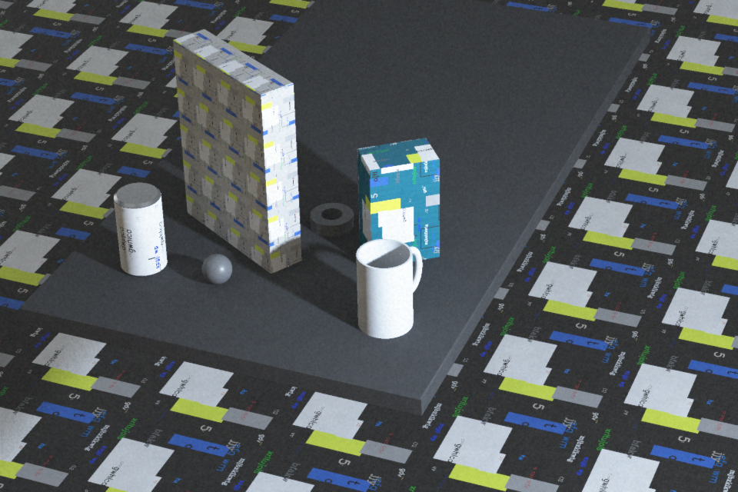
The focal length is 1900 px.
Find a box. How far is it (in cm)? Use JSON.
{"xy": [239, 149], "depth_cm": 265.2}
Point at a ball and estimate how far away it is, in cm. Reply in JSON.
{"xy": [217, 269], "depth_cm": 266.1}
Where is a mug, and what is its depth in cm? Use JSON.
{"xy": [387, 287], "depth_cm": 252.4}
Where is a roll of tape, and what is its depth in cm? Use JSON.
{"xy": [329, 225], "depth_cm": 277.7}
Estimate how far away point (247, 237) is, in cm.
272.5
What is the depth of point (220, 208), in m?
2.76
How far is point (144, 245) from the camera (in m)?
2.67
